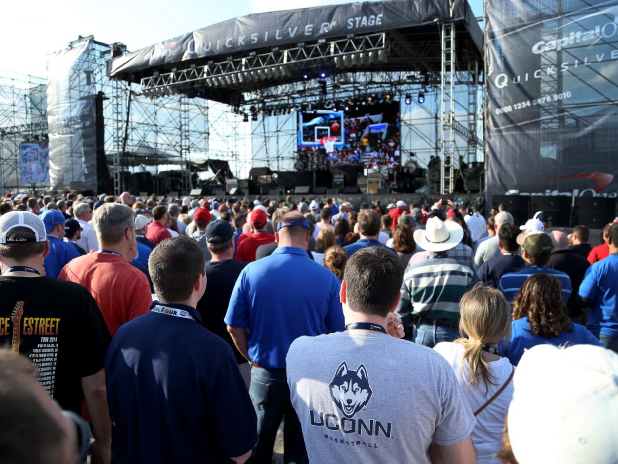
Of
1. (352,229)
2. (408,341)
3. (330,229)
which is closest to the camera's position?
(408,341)

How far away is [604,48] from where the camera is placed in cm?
1013

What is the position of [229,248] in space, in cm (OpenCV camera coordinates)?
(-62, 13, 335)

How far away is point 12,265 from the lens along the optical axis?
2015mm

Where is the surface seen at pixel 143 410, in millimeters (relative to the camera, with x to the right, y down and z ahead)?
(-640, 685, 1645)

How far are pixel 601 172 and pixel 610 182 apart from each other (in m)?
0.32

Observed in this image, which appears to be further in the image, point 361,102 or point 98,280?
point 361,102

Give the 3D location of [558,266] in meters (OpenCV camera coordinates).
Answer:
(2.41, 0.33, 4.22)

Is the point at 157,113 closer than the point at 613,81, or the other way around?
the point at 613,81

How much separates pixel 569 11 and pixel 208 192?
17.3m

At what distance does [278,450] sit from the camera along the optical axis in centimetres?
327

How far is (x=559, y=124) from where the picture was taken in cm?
1090

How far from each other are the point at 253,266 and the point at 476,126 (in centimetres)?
1614

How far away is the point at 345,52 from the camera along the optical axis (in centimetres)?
1487

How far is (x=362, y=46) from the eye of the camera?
14.8 metres

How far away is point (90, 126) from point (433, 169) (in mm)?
16675

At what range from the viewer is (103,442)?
2.05 meters

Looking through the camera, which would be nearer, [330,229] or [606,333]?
[606,333]

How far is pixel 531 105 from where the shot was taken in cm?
1111

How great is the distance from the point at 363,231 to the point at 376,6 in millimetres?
11729

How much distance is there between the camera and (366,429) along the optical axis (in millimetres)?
1452

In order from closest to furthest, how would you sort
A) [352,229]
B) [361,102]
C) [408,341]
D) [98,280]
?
1. [408,341]
2. [98,280]
3. [352,229]
4. [361,102]

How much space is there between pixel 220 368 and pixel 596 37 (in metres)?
12.1
